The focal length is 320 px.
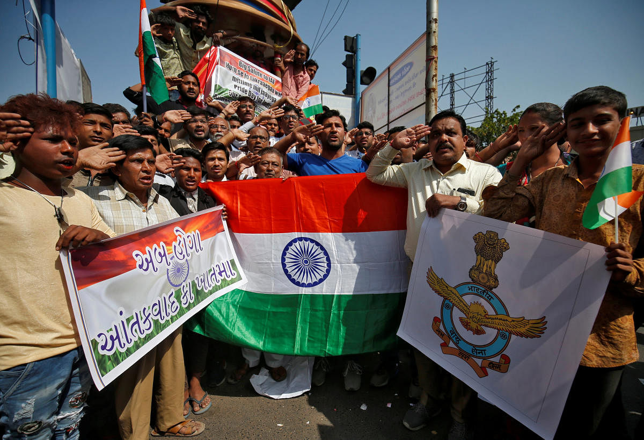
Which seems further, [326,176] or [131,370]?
[326,176]

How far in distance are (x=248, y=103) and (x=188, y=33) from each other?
111 inches

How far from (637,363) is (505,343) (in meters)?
2.96

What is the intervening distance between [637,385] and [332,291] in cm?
309

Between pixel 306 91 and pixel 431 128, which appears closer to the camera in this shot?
pixel 431 128

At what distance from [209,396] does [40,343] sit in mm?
1717

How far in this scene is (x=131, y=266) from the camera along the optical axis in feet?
6.90

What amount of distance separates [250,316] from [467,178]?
87.0 inches

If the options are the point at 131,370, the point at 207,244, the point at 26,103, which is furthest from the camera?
the point at 207,244

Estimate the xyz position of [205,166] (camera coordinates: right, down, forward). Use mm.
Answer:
(-1317, -608, 3602)

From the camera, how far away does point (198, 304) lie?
2.64 m

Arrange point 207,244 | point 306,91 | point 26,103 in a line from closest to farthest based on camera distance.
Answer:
point 26,103, point 207,244, point 306,91

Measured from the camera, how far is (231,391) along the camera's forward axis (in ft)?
9.93

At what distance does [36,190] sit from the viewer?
168cm

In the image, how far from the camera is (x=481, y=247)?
200 cm

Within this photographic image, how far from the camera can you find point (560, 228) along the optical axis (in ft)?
5.71

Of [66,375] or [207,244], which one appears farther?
[207,244]

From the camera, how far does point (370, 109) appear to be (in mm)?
8484

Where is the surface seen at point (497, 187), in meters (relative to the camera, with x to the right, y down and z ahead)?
(1.08, -0.20, 1.96)

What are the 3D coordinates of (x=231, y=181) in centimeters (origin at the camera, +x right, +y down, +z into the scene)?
(-89, -38, 312)

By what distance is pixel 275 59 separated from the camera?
31.1 ft

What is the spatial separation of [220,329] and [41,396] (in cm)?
136

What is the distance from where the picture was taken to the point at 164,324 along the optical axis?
2.28 meters
